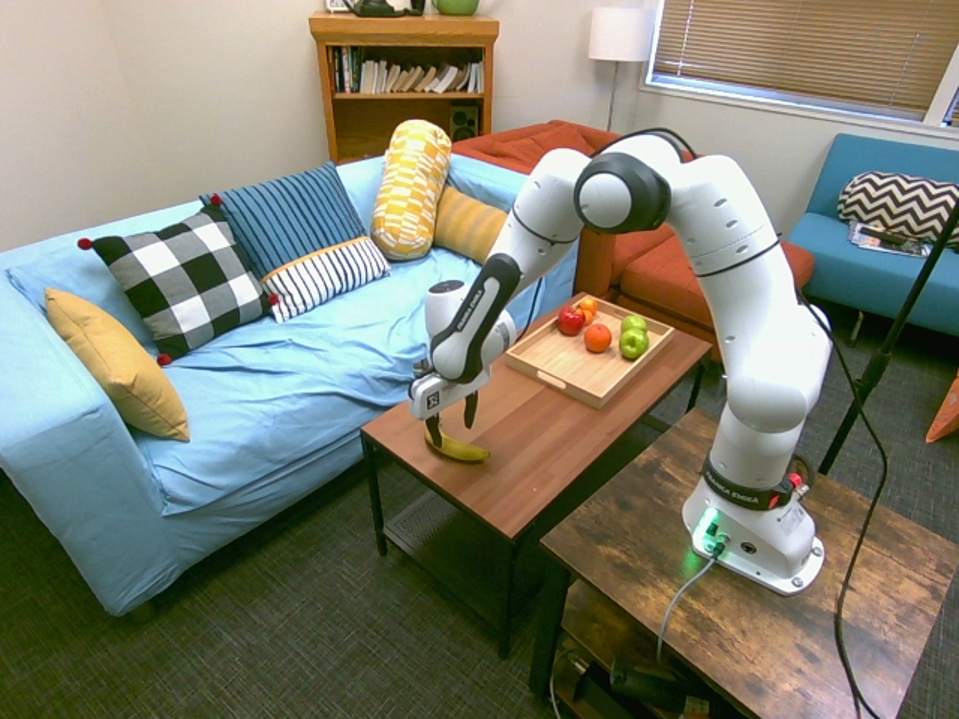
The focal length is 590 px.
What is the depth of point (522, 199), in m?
0.89
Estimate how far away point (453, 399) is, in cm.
119.1
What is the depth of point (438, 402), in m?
1.16
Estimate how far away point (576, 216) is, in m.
0.86
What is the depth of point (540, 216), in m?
0.86
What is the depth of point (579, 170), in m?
0.82
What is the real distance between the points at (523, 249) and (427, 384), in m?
0.36
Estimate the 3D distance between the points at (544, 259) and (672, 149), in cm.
23.2
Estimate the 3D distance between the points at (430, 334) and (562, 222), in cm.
35.8
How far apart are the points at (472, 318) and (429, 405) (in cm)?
26.6
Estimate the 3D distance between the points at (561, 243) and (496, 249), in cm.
9.9
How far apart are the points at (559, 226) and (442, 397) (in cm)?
44.5
